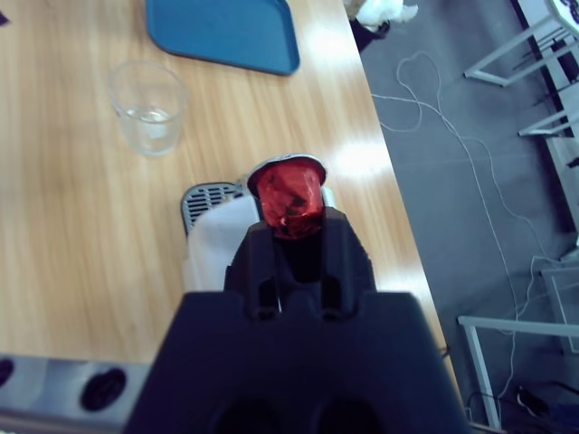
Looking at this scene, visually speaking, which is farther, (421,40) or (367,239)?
(421,40)

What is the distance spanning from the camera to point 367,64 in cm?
170.8

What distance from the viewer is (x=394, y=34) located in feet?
6.267

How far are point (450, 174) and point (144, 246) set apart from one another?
6.683ft

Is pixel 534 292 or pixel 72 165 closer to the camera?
pixel 72 165

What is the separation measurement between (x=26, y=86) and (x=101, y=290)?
24.1cm

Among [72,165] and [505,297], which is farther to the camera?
[505,297]

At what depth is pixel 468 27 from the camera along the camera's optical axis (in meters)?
2.469

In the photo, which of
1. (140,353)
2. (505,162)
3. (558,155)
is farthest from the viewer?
(558,155)

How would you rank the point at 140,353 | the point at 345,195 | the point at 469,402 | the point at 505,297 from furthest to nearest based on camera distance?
the point at 505,297, the point at 469,402, the point at 345,195, the point at 140,353

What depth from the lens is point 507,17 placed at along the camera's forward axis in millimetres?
2999

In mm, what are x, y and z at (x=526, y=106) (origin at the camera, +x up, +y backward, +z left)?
(1290, -2734, -2389)

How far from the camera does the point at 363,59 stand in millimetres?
1701

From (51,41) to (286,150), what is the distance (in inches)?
12.35

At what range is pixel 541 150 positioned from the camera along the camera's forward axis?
266.3cm

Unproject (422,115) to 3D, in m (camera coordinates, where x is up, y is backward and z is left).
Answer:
(0.798, -1.863, -0.873)

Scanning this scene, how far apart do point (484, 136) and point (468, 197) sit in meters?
0.683

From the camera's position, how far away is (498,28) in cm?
281.7

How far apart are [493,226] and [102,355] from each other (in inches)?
93.75

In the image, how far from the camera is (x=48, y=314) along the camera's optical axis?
10.19 inches

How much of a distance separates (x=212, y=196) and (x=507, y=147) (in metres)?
2.882

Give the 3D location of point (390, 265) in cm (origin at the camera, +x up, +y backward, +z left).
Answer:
(-6.2, -47.3, -16.4)

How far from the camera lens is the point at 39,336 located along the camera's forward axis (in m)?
0.252
